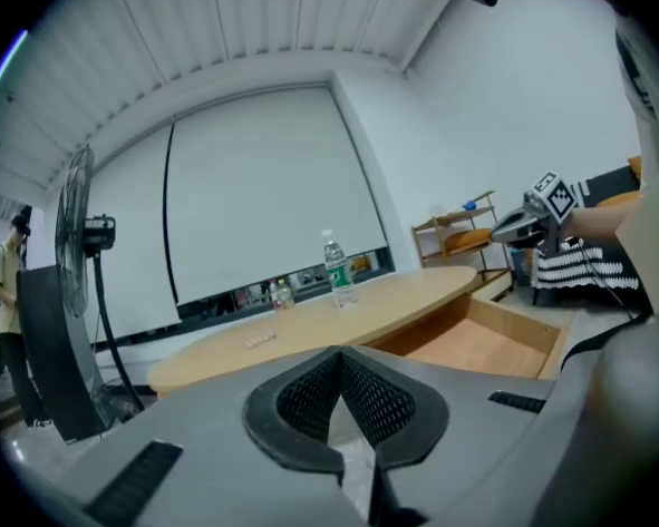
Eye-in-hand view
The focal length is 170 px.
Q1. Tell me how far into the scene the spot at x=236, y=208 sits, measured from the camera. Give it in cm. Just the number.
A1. 115.7

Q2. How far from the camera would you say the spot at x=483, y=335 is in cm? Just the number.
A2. 27.2

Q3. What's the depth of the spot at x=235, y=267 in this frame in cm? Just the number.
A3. 112.7

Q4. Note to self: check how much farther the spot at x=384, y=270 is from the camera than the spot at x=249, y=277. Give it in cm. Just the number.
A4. 28.5

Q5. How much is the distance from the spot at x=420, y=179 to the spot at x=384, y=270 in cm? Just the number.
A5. 83.2

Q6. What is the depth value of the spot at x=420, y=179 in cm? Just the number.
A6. 120.2

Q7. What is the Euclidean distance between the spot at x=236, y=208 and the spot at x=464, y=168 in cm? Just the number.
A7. 216.2

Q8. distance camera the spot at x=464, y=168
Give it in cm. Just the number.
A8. 130.9

